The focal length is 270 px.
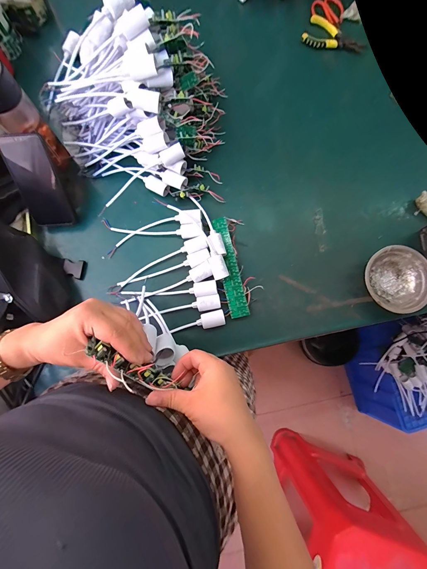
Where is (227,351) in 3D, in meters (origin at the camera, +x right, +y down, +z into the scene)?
(0.027, 0.128, 0.519)

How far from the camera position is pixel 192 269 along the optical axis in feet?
1.756

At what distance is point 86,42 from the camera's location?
474 mm

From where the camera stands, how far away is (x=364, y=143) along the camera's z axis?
604 mm

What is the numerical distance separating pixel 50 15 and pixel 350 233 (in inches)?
33.11

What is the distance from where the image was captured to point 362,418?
121.5 centimetres

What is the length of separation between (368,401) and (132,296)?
1.068 metres

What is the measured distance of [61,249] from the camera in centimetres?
55.2

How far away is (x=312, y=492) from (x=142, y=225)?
1007 millimetres

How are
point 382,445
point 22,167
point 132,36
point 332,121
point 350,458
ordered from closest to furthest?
point 132,36 < point 22,167 < point 332,121 < point 350,458 < point 382,445

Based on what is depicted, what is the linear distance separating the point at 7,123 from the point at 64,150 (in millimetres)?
99

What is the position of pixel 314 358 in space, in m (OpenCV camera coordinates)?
(0.453, 0.329, 1.221)

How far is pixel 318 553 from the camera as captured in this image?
742 millimetres

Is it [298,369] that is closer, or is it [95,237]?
[95,237]

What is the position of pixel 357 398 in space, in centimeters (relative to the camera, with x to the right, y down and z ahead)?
(62.5, 49.5, 118.4)

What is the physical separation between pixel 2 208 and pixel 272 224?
0.520 metres

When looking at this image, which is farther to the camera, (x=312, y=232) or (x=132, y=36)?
(x=312, y=232)

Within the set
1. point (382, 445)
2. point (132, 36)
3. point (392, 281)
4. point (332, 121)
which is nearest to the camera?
point (132, 36)

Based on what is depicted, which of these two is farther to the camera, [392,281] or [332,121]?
[332,121]

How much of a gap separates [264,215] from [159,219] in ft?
0.722

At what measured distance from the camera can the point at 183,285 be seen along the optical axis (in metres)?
0.537

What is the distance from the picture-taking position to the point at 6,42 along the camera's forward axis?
58.9 centimetres

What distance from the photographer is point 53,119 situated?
0.604 m
